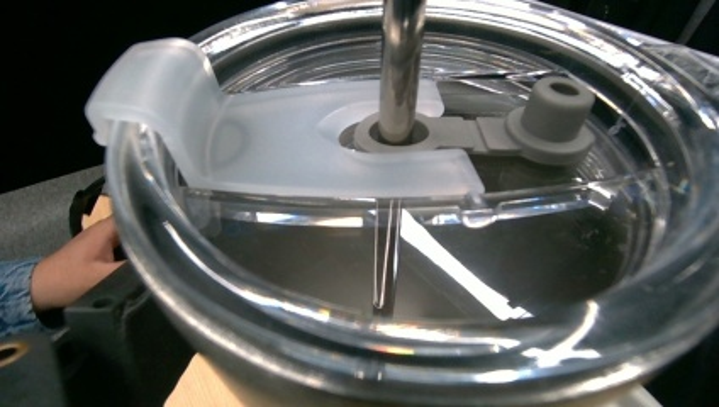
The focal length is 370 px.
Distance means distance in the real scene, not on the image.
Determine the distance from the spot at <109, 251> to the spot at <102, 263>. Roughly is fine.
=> 14 mm.
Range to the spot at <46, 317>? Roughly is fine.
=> 358 mm.
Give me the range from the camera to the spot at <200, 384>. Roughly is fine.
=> 333 mm.
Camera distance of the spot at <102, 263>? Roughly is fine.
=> 353 mm.
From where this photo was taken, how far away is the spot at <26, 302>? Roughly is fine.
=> 350 mm.
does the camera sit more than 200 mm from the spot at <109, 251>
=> Yep.
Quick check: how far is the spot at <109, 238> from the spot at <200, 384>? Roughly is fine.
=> 171 mm.
